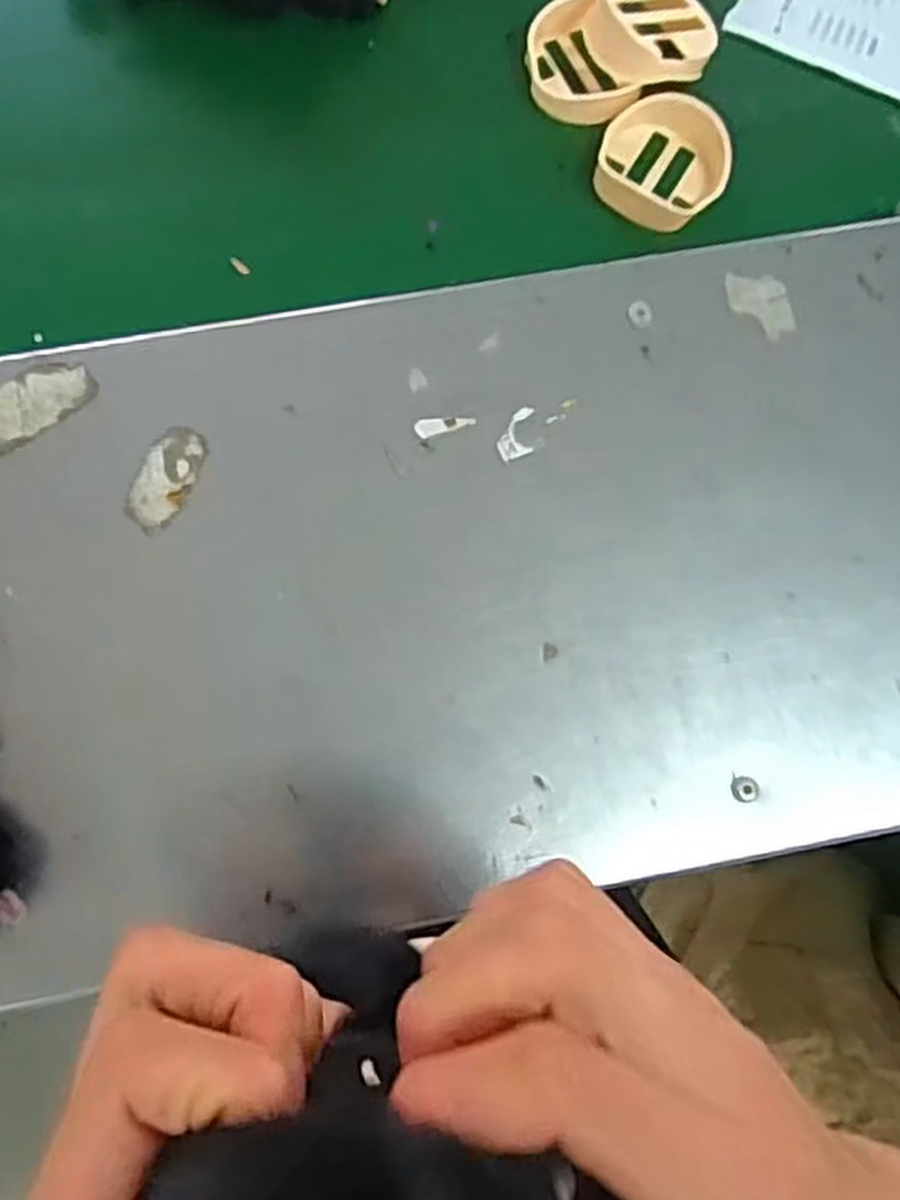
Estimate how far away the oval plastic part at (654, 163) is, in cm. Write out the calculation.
Edges: (664, 91), (664, 233)
Actual size ≈ 6.4 cm
Size in pixels = 233 − 91 = 142 px
Focal length ≈ 900 px
Depth = focal length × actual size ÷ size in pixels = 900 × 6.4 ÷ 142 = 40.6 cm
